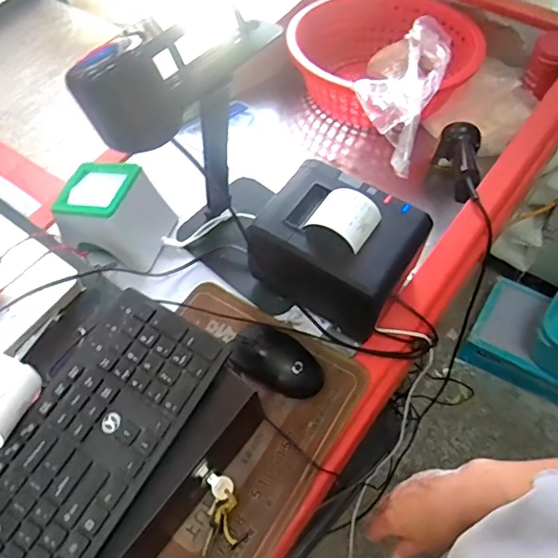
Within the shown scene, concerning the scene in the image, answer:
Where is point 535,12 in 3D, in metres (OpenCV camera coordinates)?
(0.384, -0.399, 0.785)

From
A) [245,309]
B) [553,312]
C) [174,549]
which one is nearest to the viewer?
[174,549]

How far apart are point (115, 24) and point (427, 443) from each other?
2.043 metres

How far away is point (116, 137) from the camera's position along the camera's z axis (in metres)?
0.457

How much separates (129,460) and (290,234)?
271 mm

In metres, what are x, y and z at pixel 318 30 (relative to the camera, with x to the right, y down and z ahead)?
(0.079, -0.497, 1.047)

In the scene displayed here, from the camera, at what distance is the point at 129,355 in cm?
49.5

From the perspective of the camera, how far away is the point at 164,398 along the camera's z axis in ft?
1.572

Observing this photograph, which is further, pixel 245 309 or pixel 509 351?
pixel 509 351

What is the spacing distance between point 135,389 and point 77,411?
5.3cm

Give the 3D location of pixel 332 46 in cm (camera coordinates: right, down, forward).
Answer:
(10.8, -46.8, 105.4)

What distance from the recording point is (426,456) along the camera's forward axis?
1.317 meters

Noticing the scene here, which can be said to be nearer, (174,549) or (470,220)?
(174,549)

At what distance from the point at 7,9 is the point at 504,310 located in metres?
2.489

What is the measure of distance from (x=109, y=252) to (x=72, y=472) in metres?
0.301

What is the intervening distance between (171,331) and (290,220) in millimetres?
176

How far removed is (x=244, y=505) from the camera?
1.751 ft

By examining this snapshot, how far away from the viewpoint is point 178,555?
52.1 cm

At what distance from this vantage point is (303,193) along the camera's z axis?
59.0cm

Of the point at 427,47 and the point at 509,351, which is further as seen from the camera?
the point at 509,351

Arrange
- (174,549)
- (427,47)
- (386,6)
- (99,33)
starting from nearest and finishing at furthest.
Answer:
(174,549), (427,47), (386,6), (99,33)

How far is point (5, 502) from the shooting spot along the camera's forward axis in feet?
1.423

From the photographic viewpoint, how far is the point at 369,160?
91.6 centimetres
